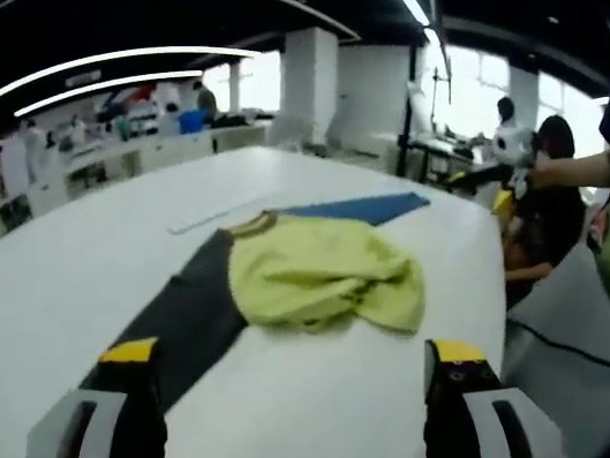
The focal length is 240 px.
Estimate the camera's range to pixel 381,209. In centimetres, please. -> 57.6 centimeters
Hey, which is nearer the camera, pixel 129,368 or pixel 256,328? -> pixel 129,368
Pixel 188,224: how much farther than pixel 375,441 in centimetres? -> 32.4 centimeters
